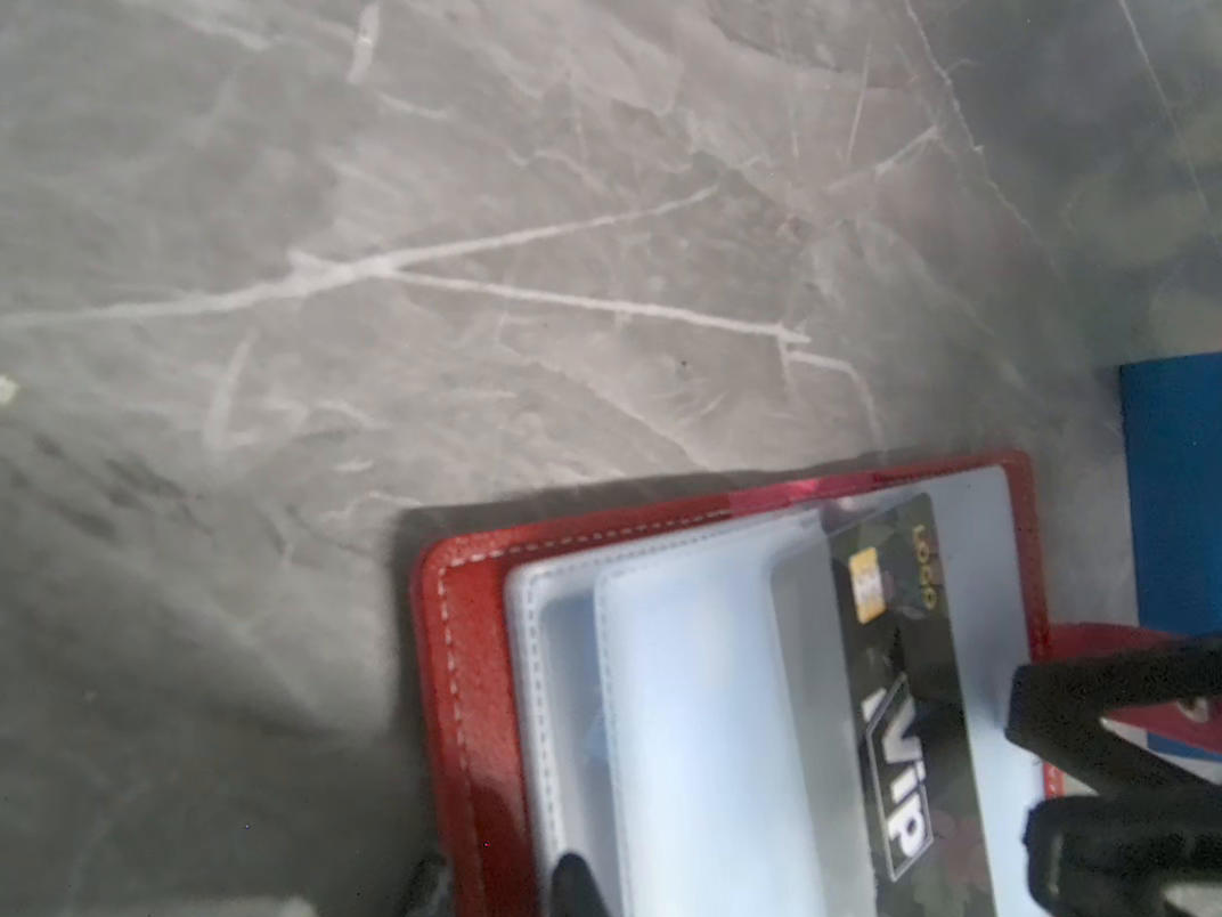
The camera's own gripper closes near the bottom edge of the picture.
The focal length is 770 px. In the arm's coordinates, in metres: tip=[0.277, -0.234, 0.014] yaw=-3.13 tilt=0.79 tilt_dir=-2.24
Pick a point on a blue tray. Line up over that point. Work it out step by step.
Blue tray: pixel (1181, 505)
Where the gripper would land: (522, 888)
Error right in the image ~ 0.211 m
Error up in the image ~ 0.050 m
Image right, in the arm's axes = (cos(yaw), sin(yaw)) = (cos(-3.13), sin(-3.13)) = (-1.000, -0.012)
Image up, in the arm's axes = (-sin(yaw), cos(yaw)) = (0.012, -1.000)
Move = error right * image right + error up * image up = 0.211 * (-1.000, -0.012) + 0.050 * (0.012, -1.000) = (-0.210, -0.053) m
New position = tip + move = (0.277, -0.234) + (-0.210, -0.053) = (0.067, -0.287) m
Distance to move = sqrt((-0.210)**2 + (-0.053)**2) = 0.217 m
Lined up before moving (within 0.02 m)? 0.217 >= 0.02, so no
